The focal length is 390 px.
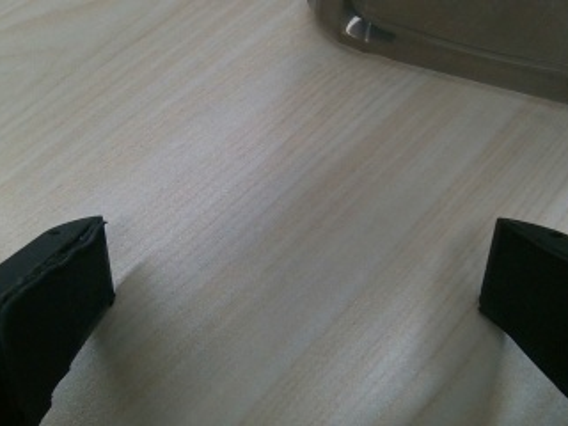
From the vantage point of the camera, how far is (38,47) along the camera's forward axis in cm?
13.4

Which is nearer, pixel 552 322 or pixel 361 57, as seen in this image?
pixel 552 322

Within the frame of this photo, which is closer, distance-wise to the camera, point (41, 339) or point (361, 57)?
point (41, 339)

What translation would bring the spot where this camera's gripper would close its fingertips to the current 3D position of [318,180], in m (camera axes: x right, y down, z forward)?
(0.007, -0.017, 0.003)

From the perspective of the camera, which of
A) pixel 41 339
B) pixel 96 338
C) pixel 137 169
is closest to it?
pixel 41 339

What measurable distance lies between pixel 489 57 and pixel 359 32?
45mm

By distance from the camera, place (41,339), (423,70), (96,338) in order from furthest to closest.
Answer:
1. (423,70)
2. (96,338)
3. (41,339)

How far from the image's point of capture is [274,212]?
0.111 metres

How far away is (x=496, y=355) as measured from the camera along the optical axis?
99 millimetres

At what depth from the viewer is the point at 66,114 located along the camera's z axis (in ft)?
0.399

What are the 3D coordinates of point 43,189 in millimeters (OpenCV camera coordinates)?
(-72, -7, 110)

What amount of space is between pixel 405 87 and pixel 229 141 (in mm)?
63

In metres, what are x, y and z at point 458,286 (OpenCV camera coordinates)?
(0.046, 0.020, 0.105)

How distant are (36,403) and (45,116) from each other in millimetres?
96

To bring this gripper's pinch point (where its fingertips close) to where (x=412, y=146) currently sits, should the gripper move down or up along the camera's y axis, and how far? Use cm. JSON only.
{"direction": "up", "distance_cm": 2.9}

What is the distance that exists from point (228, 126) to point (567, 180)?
10.5cm

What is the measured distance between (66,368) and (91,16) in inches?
5.15

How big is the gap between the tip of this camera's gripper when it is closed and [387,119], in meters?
0.051

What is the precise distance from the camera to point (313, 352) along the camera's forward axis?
0.096 meters

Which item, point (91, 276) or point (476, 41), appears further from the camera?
point (476, 41)

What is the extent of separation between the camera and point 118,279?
101mm

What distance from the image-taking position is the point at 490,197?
117mm

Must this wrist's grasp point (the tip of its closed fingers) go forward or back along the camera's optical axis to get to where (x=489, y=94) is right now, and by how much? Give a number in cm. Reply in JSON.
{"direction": "forward", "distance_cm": 2.1}

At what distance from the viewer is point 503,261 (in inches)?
3.30

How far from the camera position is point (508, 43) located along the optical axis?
5.53 inches

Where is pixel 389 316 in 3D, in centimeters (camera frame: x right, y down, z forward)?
(2.7, 2.7, 10.1)

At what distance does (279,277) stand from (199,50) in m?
0.087
